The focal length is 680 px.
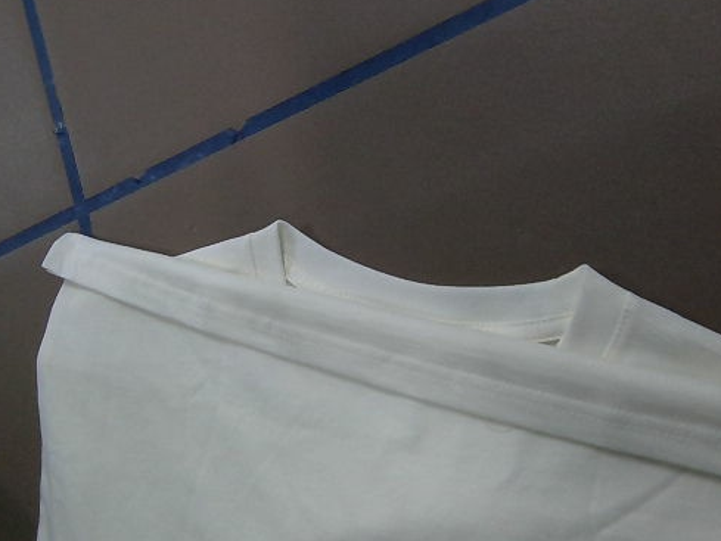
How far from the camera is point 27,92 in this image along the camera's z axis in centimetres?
46.4

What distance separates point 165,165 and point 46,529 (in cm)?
25.1

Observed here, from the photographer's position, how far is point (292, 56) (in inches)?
15.03

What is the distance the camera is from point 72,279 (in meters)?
0.43

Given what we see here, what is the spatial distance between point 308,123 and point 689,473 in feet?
0.83

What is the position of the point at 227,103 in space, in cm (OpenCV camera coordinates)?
(-7.8, -9.8, 39.8)

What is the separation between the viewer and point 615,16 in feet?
1.05

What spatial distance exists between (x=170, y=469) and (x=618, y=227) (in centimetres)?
28.5

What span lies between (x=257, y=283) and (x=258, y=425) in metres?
0.08

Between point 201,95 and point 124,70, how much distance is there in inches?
2.51

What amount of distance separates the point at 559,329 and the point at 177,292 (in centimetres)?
21.7

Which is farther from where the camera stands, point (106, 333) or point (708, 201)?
point (106, 333)

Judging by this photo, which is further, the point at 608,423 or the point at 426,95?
the point at 426,95

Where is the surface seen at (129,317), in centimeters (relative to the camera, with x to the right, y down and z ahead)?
(-14.3, 2.9, 41.7)

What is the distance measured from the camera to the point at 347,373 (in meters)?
0.36

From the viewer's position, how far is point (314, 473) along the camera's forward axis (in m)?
0.37

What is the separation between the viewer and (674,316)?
1.003 feet

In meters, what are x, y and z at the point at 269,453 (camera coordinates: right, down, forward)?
(-0.051, 0.103, 0.381)

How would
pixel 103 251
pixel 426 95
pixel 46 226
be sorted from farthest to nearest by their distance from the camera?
pixel 46 226 > pixel 103 251 > pixel 426 95

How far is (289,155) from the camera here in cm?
38.2

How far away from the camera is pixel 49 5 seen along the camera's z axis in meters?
0.46

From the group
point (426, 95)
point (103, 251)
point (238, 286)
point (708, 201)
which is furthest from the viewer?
point (103, 251)

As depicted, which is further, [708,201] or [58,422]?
[58,422]
